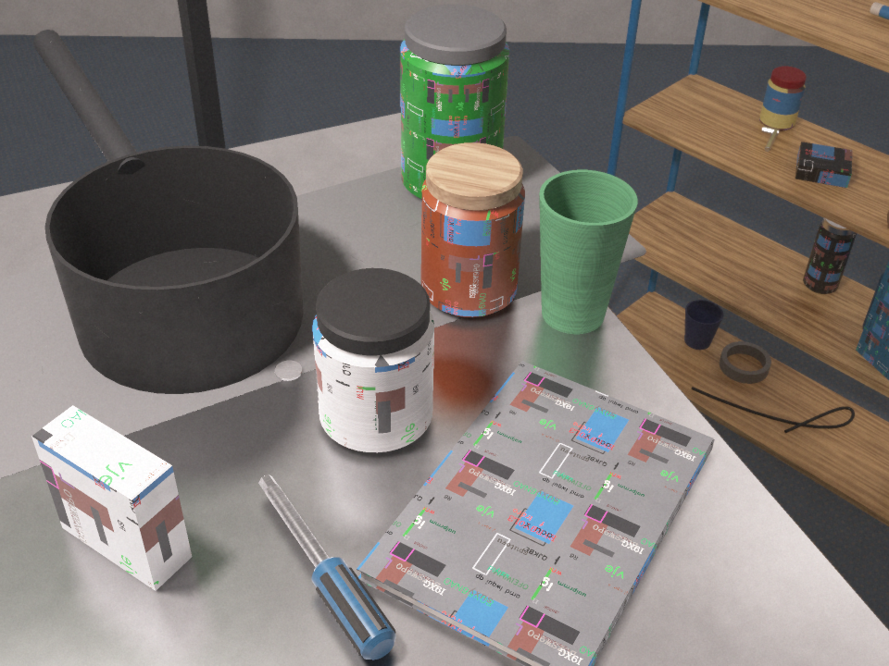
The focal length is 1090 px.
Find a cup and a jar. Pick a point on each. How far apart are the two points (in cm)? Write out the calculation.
Cup: at (582, 246), depth ≈ 74.0 cm
Jar: at (450, 84), depth ≈ 84.0 cm
Offset in the image plane ≈ 16.0 cm
Depth offset = 84.0 - 74.0 = 10.0 cm
Total distance = √(offset in the image plane² + depth offset²) = √(16.0² + 10.0²) = 18.9 cm
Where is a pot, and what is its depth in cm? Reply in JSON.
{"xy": [172, 243], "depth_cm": 85.7}
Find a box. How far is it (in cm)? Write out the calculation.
Location: (114, 496)
Edges: (32, 439), (189, 545)
Size in the image = √((189 - 32)² + (545 - 439)²) = 189 px
Actual size ≈ 10.7 cm
Depth = focal length × actual size / size in the image = 1090 × 10.7 / 189 = 61.7 cm
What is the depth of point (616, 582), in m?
0.63
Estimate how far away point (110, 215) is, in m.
0.81
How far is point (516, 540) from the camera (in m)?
0.65
